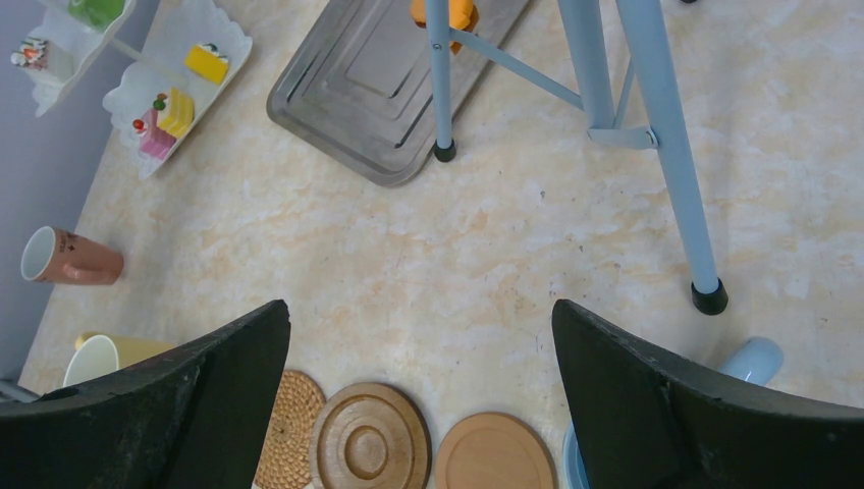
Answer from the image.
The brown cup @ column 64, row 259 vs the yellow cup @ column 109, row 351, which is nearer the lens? The yellow cup.
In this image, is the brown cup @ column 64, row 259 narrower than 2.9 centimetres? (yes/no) No.
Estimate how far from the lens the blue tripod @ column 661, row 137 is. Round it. Roughly 19 centimetres.
